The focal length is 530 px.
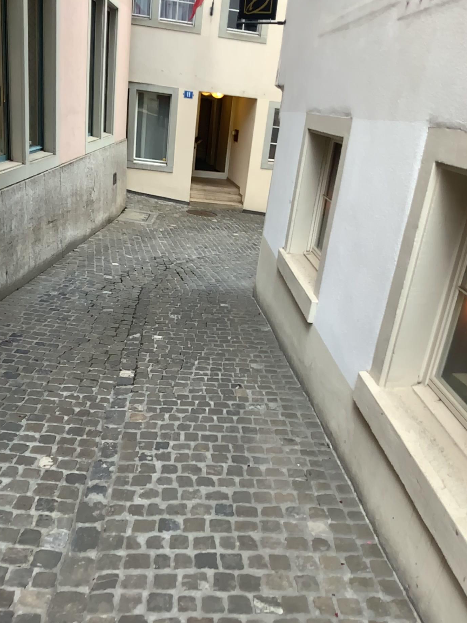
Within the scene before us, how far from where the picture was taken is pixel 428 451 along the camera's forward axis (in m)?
2.07

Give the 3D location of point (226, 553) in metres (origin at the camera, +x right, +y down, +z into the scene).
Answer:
(-0.03, 0.98, 2.17)

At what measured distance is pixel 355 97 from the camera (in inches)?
125

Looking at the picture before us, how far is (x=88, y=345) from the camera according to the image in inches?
167

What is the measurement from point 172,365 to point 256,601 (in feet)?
7.29

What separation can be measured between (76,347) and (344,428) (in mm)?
2263

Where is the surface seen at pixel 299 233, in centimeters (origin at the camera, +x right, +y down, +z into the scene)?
(60, -71, 488)

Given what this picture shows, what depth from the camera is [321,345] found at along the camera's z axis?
3.43m

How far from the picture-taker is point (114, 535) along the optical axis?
223 cm

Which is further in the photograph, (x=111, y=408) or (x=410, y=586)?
(x=111, y=408)

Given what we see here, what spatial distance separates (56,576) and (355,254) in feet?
6.92

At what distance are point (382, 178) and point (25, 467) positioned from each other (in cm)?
225

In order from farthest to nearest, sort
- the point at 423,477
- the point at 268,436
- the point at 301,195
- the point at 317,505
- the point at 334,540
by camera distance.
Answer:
the point at 301,195 → the point at 268,436 → the point at 317,505 → the point at 334,540 → the point at 423,477

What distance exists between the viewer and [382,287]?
2564 mm

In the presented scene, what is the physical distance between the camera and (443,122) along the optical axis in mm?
2072

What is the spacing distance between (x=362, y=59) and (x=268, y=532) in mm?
2589

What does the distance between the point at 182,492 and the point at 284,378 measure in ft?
5.28

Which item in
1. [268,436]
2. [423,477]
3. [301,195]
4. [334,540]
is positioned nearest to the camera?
[423,477]

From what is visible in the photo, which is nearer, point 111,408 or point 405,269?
point 405,269

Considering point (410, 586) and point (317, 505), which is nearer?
point (410, 586)

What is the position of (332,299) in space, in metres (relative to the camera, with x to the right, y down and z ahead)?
(0.61, -0.07, 3.31)

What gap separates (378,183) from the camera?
273cm

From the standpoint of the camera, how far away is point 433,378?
2507 millimetres
